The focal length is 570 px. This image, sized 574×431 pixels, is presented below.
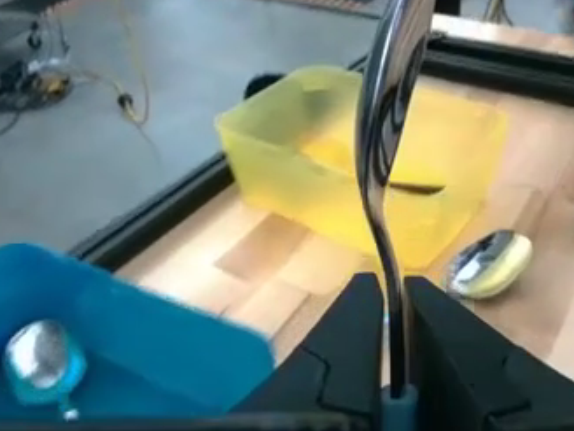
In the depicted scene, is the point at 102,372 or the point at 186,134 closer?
the point at 102,372

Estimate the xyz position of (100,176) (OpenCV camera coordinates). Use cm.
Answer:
(-67.4, -14.6, 213.5)

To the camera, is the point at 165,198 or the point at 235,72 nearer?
the point at 165,198

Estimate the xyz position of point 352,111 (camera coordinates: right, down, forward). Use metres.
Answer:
(0.057, -0.090, 0.482)

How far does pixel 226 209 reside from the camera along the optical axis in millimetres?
445

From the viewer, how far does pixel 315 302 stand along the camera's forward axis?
0.36 m

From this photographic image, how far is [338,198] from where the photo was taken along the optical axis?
1.221ft

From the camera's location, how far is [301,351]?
7.4 centimetres

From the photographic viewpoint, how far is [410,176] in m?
0.45

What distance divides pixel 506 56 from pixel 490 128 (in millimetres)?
230

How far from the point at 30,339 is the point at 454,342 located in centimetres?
30.7

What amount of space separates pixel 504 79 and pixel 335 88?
0.620 ft

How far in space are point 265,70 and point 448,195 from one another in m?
2.51

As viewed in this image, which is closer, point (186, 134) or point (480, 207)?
point (480, 207)

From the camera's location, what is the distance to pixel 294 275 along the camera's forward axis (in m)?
0.38

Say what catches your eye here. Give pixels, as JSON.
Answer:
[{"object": "held spoon", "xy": [391, 142]}]

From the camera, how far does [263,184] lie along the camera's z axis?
0.42 meters

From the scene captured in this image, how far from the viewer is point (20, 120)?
2.56m
